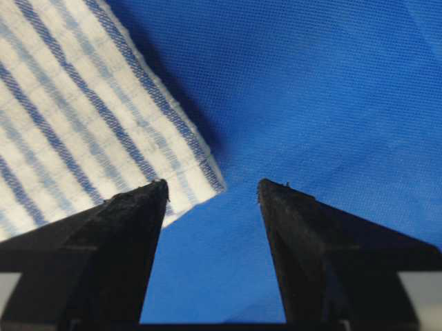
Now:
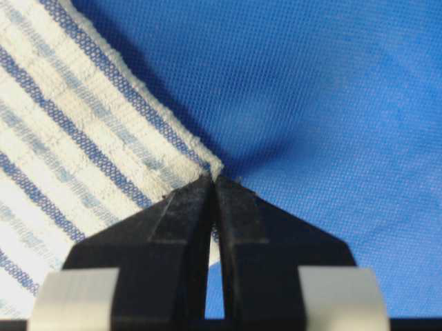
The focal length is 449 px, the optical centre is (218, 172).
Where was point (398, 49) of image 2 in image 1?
[347, 21]
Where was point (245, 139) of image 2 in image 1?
[231, 91]
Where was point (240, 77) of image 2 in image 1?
[226, 42]
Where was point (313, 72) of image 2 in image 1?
[282, 39]
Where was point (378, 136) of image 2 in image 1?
[335, 89]
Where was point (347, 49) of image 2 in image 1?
[307, 21]
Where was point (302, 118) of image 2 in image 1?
[275, 74]
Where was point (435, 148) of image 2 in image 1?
[381, 100]
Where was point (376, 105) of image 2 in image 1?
[332, 64]
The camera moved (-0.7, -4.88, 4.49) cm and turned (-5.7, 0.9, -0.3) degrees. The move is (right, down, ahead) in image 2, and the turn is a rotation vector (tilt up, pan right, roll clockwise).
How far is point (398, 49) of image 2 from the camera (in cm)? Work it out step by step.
Same point in image 1: (347, 21)
Lens distortion: small
With the camera's turn undone = (347, 21) rotated by (5.7, -0.9, 0.3) degrees = (345, -29)
Shift in y = -29 − 49 = -78 px
Pixels from centre = -29 − 172 = -201 px
Depth = (focal length × move down − pixels from centre × move ahead) ÷ shift = (449 × (-4.88) − (-201) × 4.49) ÷ (-78) = (-2191.12 − (-902.49)) ÷ (-78) = -1288.63 ÷ (-78) = 16.5 cm
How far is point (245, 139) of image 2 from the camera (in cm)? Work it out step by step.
Same point in image 1: (231, 91)
Lens distortion: small
With the camera's turn undone = (231, 91) rotated by (5.7, -0.9, 0.3) degrees = (225, 44)
Shift in y = 44 − 139 = -95 px
Pixels from centre = 44 − 172 = -128 px
Depth = (focal length × move down − pixels from centre × move ahead) ÷ shift = (449 × (-4.88) − (-128) × 4.49) ÷ (-95) = (-2191.12 − (-574.72)) ÷ (-95) = -1616.4 ÷ (-95) = 17.0 cm
